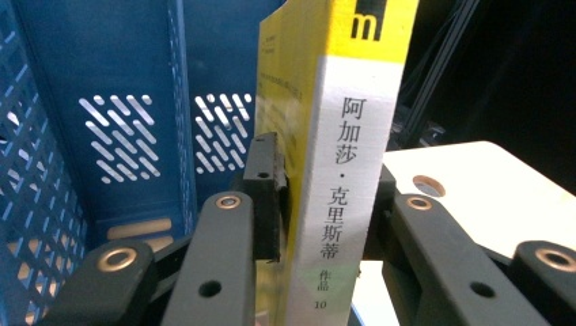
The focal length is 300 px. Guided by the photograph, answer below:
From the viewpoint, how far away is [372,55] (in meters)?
0.062

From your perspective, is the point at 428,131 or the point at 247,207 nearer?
the point at 247,207

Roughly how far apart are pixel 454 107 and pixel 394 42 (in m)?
1.661

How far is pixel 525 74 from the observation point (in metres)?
1.187

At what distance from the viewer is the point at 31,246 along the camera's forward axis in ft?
0.521

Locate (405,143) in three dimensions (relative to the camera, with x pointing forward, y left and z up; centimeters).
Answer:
(168.3, -67.1, 11.4)

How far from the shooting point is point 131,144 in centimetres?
25.1

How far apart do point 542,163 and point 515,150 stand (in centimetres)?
11.2

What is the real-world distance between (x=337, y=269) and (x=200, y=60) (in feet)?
0.672

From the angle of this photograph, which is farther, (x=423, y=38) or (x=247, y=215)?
(x=423, y=38)

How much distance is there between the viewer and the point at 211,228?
65 mm

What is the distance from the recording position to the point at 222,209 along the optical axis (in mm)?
71

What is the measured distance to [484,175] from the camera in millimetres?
477

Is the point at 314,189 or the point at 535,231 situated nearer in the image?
the point at 314,189

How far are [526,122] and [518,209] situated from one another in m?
1.066

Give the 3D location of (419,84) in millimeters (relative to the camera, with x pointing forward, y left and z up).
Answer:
(1619, -722, 432)

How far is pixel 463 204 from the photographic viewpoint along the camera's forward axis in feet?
1.345

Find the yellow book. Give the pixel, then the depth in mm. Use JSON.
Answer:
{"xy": [353, 169], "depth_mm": 69}
